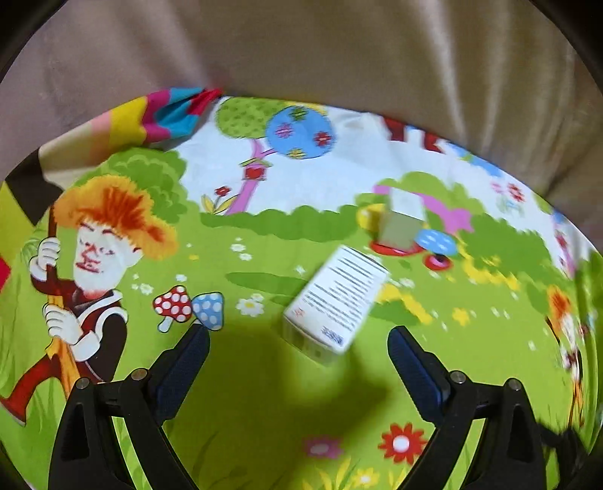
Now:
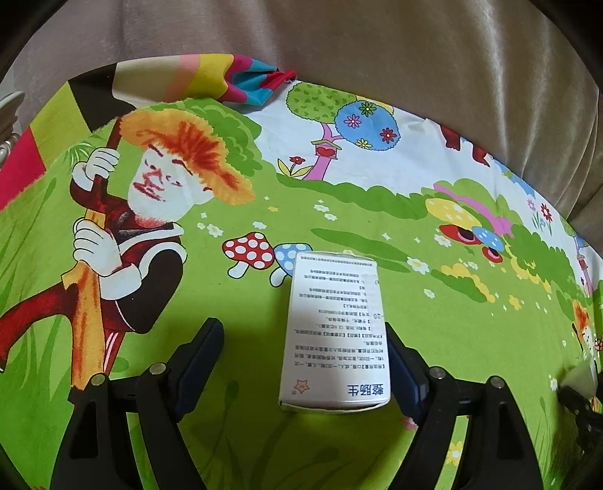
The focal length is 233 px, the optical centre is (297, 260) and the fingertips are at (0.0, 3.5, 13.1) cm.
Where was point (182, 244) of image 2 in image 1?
[123, 306]
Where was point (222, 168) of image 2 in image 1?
[148, 223]
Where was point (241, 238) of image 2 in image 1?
[166, 293]
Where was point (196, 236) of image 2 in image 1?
[132, 297]
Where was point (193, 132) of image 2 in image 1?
[117, 195]
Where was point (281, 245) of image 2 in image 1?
[198, 296]
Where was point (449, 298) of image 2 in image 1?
[366, 329]
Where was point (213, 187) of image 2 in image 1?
[141, 246]
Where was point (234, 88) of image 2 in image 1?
[156, 128]
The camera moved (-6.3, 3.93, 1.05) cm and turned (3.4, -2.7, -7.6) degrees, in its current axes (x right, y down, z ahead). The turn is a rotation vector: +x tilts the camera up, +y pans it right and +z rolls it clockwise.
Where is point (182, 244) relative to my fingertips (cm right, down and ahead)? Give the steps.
In image 1: (123, 306)
Lens distortion: too large to triangulate
Depth ≈ 14.3 cm
Right of the camera ≈ -7.7 cm
Down from the camera ≈ -1.1 cm
From the fingertips = (right, down, depth) − fingertips = (-7.7, -1.1, 14.3) − (0.0, 3.5, 13.1) = (-7.7, -4.6, 1.2) cm
Between the fingers? no
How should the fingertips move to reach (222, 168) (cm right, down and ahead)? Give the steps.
In image 1: (148, 223)
Lens distortion: too large to triangulate
Depth ≈ 18.8 cm
Right of the camera ≈ -6.6 cm
Down from the camera ≈ -8.1 cm
From the fingertips = (right, down, depth) − fingertips = (-6.6, -8.1, 18.8) − (0.0, 3.5, 13.1) = (-6.6, -11.6, 5.7) cm
Between the fingers? no
